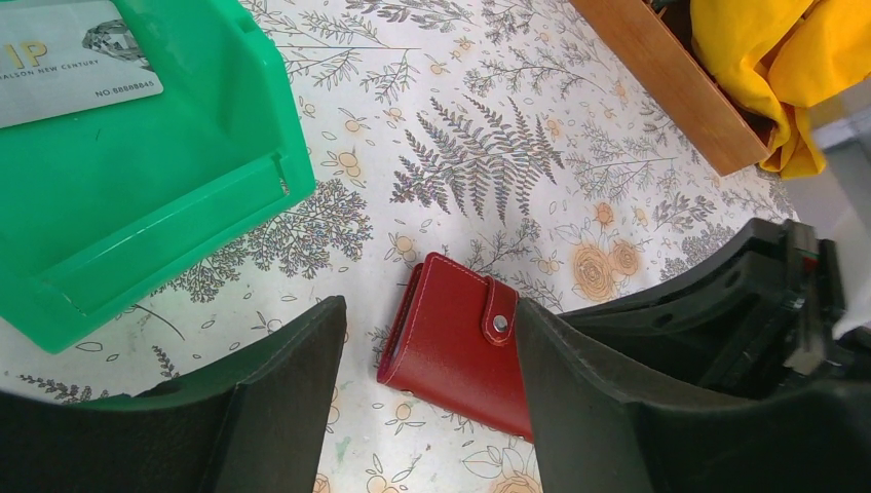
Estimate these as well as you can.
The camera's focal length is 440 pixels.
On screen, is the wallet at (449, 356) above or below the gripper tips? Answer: Below
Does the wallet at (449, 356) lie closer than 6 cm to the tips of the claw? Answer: No
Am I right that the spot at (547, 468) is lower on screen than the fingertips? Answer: Yes
